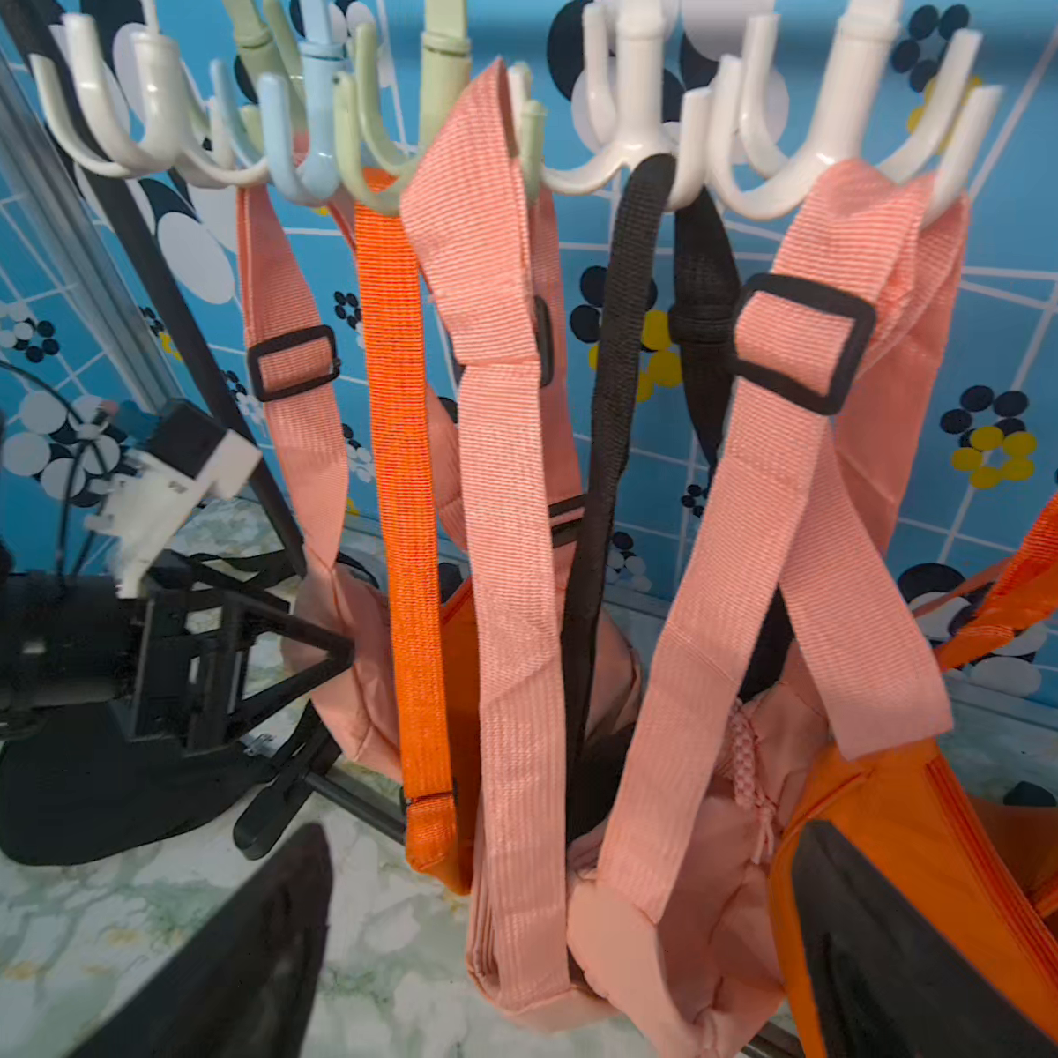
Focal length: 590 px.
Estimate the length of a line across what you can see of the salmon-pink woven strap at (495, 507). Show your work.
Physical size ≈ 37.5 cm
Edges: (453, 110), (547, 999)
Apparent size = √((547 - 453)² + (999 - 110)²) = 894 px
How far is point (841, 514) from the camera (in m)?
0.194
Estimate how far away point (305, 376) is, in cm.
30.4
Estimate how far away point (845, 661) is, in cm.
19.4
